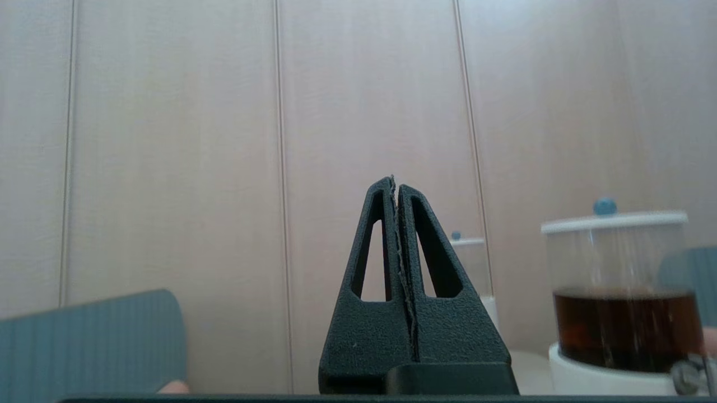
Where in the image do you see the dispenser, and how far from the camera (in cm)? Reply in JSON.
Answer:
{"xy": [621, 296], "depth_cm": 49.0}

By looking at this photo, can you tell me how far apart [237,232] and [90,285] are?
1.727ft

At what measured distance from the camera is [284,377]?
136.6 centimetres

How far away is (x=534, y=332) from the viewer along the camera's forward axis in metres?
1.433

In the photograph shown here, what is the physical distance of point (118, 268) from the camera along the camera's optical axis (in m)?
1.304

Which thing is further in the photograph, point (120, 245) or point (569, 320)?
point (120, 245)

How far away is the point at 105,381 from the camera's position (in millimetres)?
846

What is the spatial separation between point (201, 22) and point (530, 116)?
1.390 meters

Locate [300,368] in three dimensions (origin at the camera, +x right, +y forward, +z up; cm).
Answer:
(-22.0, 137.8, -61.2)

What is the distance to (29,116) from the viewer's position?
1.307m

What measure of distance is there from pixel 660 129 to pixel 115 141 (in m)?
2.192

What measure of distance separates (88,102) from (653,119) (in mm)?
2268

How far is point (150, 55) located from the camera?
1.402 metres

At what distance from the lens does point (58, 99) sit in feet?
4.368

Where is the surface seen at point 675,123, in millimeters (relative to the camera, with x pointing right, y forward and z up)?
(1328, 1528, 348)

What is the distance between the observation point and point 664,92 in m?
1.548

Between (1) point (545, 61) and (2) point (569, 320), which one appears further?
(1) point (545, 61)
